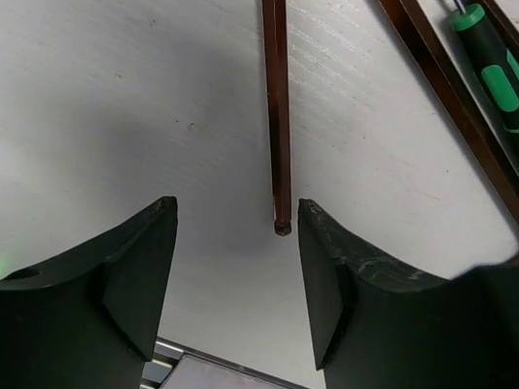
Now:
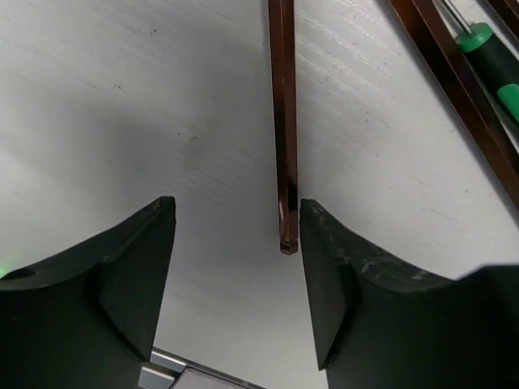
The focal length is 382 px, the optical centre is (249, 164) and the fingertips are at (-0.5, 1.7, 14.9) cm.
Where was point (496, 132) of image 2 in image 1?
[473, 113]
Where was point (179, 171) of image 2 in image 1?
[177, 157]
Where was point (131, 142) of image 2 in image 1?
[129, 131]
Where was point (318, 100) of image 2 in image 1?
[308, 86]
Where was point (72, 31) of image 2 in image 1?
[73, 22]
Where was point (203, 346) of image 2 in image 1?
[200, 332]
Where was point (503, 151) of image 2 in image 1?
[480, 131]
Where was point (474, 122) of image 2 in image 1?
[453, 104]
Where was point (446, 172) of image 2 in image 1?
[428, 153]
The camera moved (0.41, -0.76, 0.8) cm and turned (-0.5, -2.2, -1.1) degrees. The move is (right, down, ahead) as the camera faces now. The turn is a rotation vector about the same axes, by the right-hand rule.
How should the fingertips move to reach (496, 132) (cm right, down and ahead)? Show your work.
Same point in image 1: (473, 113)
Lens distortion: small
Without the rotation = (473, 113) rotated by (0.5, 2.2, 1.1) degrees = (494, 113)
Disparity in y = 113 - 132 = -19 px
Pixels from centre = 113 - 164 = -51 px
Depth = (focal length * move down - pixels from centre * move ahead) / disparity = (382 * (-0.76) - (-51) * 0.8) / (-19) = (-290.32 - (-40.8)) / (-19) = -249.52 / (-19) = 13.1 cm
Right of the camera = (x - centre x) * depth / focal length = (496 - 249) * 13.1 / 382 = 8.5 cm
Down from the camera = (y - centre y) * depth / focal length = (132 - 164) * 13.1 / 382 = -1.1 cm
From the fingertips = (right, down, depth) - fingertips = (8.5, -1.1, 13.1) - (-0.5, 1.7, 14.9) = (9.0, -2.8, -1.8) cm
Between the fingers? no
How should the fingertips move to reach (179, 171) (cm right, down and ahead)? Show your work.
Same point in image 1: (177, 157)
Lens distortion: small
Without the rotation = (177, 157) rotated by (0.5, 2.2, 1.1) degrees = (192, 152)
Disparity in y = 152 - 171 = -19 px
Pixels from centre = 152 - 164 = -12 px
Depth = (focal length * move down - pixels from centre * move ahead) / disparity = (382 * (-0.76) - (-12) * 0.8) / (-19) = (-290.32 - (-9.6)) / (-19) = -280.72 / (-19) = 14.8 cm
Right of the camera = (x - centre x) * depth / focal length = (179 - 249) * 14.8 / 382 = -2.7 cm
Down from the camera = (y - centre y) * depth / focal length = (171 - 164) * 14.8 / 382 = 0.3 cm
From the fingertips = (right, down, depth) - fingertips = (-2.7, 0.3, 14.8) - (-0.5, 1.7, 14.9) = (-2.2, -1.4, -0.1) cm
Between the fingers? maybe
